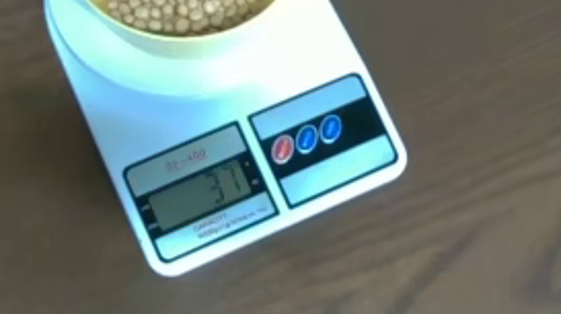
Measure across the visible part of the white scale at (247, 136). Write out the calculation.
Physical size ≈ 14.9 cm
Edges: (88, 123), (335, 15)
Size in the image = √((335 - 88)² + (123 - 15)²) = 270 px
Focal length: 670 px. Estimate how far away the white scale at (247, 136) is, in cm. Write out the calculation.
Depth = focal length · physical size / size in the image = 670 · 14.9 / 270 = 37.0 cm
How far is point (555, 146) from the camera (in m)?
0.38
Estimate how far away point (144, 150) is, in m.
0.35
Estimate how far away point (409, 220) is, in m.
0.37
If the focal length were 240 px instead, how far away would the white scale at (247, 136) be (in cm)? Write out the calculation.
Depth = focal length · physical size / size in the image = 240 · 14.9 / 270 = 13.2 cm
